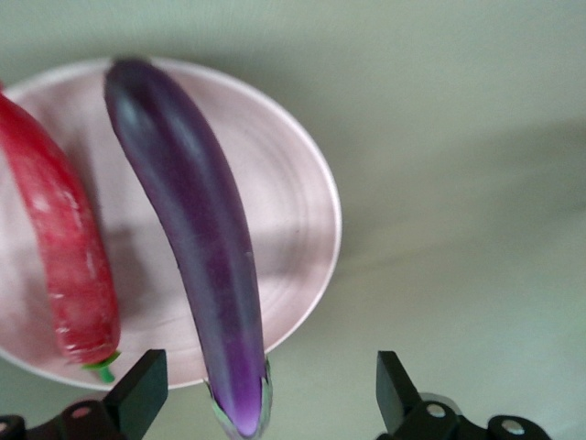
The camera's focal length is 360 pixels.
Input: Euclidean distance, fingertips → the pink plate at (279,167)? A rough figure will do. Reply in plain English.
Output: Looks like 10 centimetres.
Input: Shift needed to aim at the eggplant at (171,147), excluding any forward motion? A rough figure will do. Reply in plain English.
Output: That's 4 centimetres to the left and 9 centimetres up.
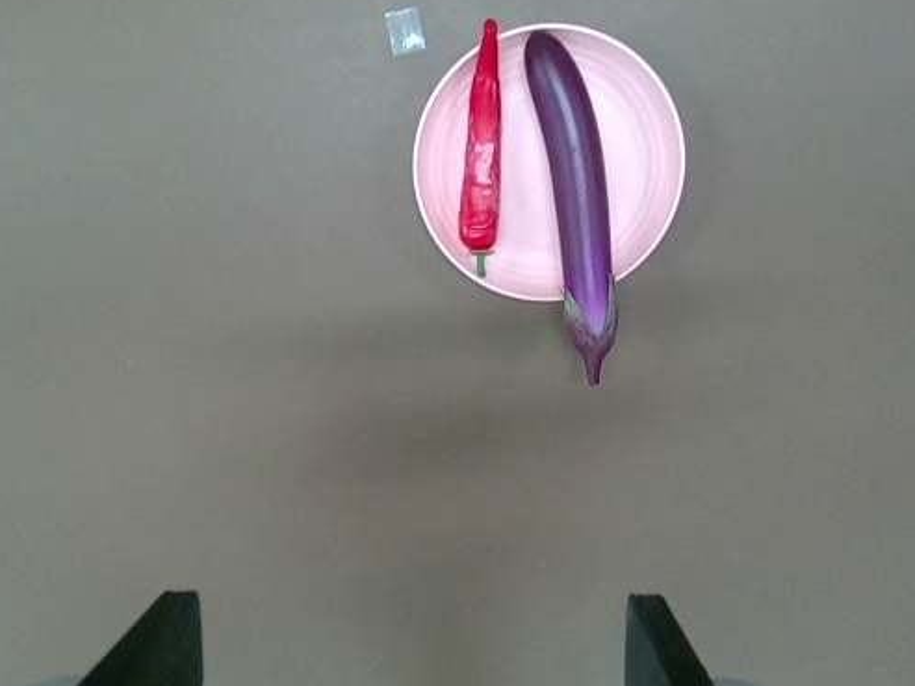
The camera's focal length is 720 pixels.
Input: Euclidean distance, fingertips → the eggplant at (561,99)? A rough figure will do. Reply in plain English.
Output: Looks like 41 centimetres.
